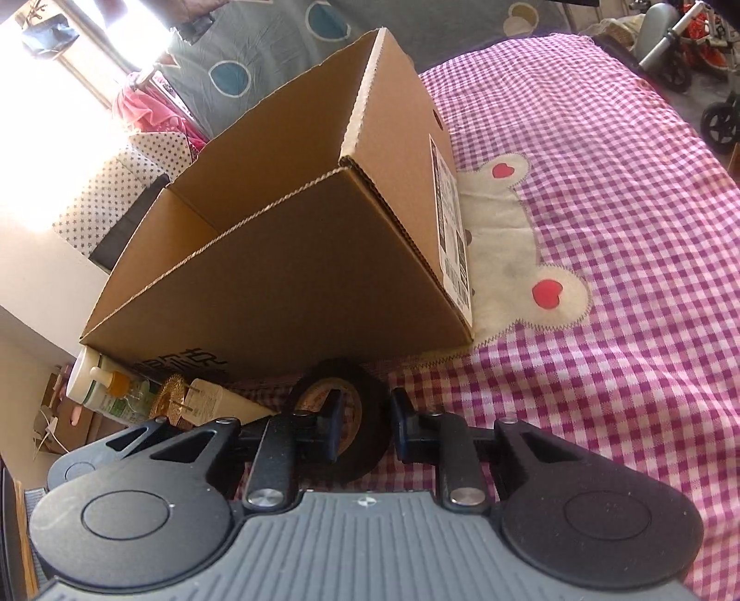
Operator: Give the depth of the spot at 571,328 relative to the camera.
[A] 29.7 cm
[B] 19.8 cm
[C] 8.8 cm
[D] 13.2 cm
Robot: D
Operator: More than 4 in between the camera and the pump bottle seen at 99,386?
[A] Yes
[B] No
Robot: A
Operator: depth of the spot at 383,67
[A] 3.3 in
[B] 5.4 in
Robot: B
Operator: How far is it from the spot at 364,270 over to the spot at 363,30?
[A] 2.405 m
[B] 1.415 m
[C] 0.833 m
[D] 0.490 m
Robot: B
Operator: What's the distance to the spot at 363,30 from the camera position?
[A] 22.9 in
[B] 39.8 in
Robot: B
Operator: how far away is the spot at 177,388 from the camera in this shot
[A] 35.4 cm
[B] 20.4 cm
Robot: B
